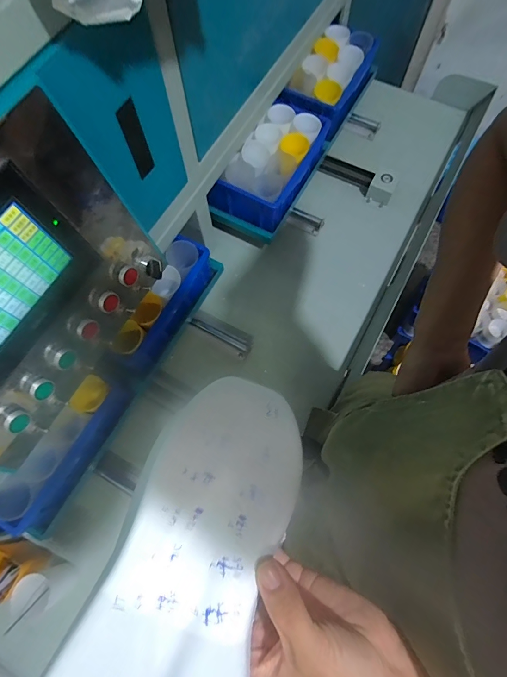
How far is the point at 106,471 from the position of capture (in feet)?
2.317

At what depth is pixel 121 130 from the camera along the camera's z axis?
44.1cm

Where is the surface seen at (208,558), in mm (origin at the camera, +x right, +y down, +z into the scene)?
(-27, 133, 217)

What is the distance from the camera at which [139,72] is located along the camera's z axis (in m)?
0.420

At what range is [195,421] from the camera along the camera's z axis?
0.251 meters

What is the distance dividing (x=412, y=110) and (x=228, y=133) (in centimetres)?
62.7

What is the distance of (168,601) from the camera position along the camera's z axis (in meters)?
0.206

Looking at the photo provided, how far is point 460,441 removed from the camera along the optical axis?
0.716 feet

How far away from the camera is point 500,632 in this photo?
0.597ft

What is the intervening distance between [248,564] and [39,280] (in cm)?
34.2

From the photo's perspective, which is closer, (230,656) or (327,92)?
(230,656)

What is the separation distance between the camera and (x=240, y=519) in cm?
22.5

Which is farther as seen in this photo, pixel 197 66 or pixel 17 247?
pixel 197 66

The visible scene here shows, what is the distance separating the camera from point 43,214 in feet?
1.179

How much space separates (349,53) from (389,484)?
0.961 meters

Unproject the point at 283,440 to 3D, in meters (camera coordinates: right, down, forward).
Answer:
(0.022, 0.072, 0.256)

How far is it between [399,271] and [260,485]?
0.748 meters

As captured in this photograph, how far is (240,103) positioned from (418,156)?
2.032 feet

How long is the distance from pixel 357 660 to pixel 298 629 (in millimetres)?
43

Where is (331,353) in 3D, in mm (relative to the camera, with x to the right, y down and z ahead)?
(174, 32, 795)

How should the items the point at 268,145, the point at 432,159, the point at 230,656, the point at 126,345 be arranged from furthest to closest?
the point at 432,159 > the point at 268,145 > the point at 126,345 > the point at 230,656

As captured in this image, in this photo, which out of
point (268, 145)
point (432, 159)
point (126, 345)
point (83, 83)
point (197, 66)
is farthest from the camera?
point (432, 159)

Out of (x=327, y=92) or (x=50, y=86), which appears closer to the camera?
(x=50, y=86)
